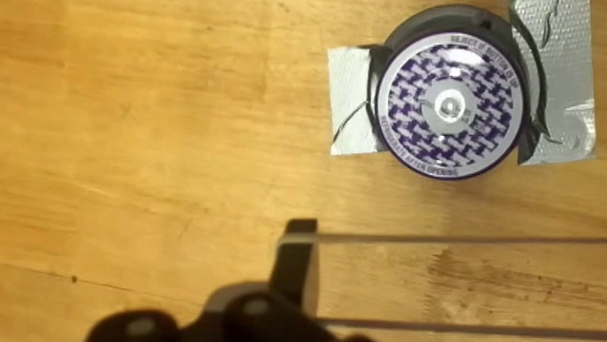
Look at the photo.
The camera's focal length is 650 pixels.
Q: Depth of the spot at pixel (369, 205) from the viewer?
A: That's 43.5 centimetres.
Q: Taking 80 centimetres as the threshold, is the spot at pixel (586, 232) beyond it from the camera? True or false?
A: false
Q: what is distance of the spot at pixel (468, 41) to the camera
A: The camera is 26.5 centimetres from the spot at pixel (468, 41).
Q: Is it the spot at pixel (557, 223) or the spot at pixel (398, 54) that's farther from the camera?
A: I think the spot at pixel (557, 223).
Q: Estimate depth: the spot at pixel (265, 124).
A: About 44.1 centimetres from the camera.
